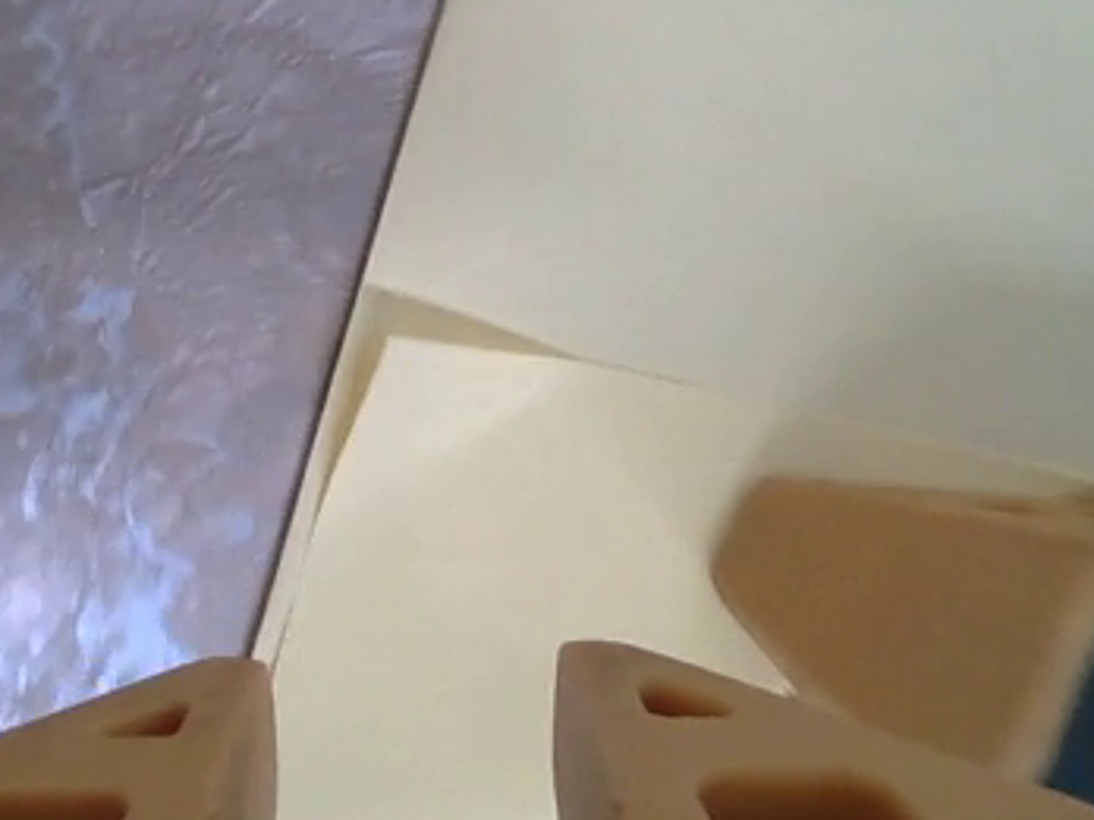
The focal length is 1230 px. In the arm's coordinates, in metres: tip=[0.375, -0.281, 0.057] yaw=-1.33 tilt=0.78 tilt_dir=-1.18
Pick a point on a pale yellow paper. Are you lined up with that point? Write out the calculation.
Pale yellow paper: pixel (526, 504)
Where the gripper would land, going straight down: (136, 512)
Gap right in the image ≈ 0.057 m
Gap up in the image ≈ -0.021 m
Image right, in the arm's axes = (cos(yaw), sin(yaw)) = (cos(-1.33), sin(-1.33)) = (0.238, -0.971)
Image up, in the arm's axes = (-sin(yaw), cos(yaw)) = (0.971, 0.238)
Move = gap right × image right + gap up × image up = 0.057 × (0.238, -0.971) + (-0.021) × (0.971, 0.238) = (-0.007, -0.060) m
Target = tip + move = (0.375, -0.281) + (-0.007, -0.060) = (0.368, -0.341) m
Distance to move = √((-0.007)² + (-0.060)²) = 0.060 m
Lined up (within 0.02 m)? 0.060 ≥ 0.02, so no
